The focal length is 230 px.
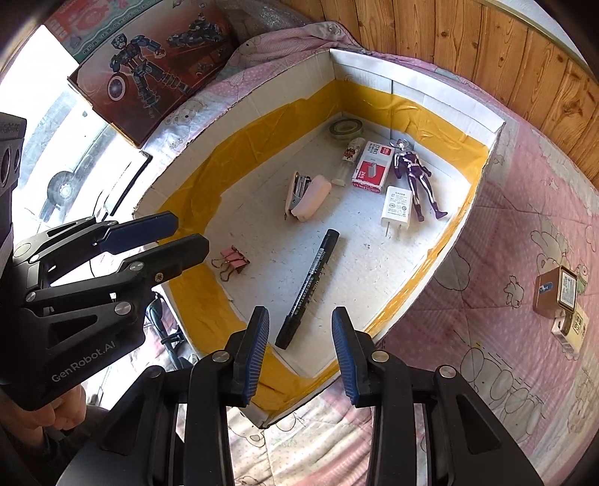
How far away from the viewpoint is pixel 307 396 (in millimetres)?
105

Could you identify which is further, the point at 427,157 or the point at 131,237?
the point at 427,157

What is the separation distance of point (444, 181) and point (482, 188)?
61 millimetres

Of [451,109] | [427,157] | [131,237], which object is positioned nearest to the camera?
[131,237]

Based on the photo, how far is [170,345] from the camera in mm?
243

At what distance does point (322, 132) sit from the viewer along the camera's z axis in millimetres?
306

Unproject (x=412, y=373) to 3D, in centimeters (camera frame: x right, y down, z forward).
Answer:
(4.2, 4.5, 7.0)

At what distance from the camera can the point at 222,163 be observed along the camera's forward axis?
0.762 feet

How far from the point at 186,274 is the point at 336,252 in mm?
158

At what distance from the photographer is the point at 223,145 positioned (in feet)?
0.711

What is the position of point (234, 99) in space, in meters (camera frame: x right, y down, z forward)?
(-0.141, -0.337, 0.409)

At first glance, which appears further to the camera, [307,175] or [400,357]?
[307,175]

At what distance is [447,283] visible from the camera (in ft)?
0.674

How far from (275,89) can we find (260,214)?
156 mm

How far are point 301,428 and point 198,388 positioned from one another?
200mm

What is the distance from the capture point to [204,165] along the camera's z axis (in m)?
0.218

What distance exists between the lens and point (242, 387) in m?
0.067

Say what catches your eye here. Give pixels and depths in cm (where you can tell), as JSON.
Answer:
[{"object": "black marker", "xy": [308, 287], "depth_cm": 23.5}, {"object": "pink binder clip", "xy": [232, 261], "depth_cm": 26.0}, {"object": "white charger plug", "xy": [396, 207], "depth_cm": 22.3}, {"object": "pink stapler", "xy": [306, 195], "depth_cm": 25.1}, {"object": "toy robot box", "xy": [150, 70]}, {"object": "small bottle", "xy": [348, 159], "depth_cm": 26.8}]
